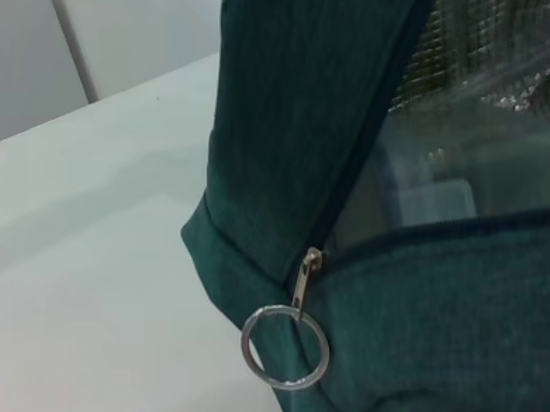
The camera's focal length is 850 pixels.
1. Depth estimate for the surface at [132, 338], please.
approx. 47.6cm
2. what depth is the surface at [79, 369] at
approx. 46.1cm
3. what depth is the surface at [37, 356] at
approx. 47.8cm
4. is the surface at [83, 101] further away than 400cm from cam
no
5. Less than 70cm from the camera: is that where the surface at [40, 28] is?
no
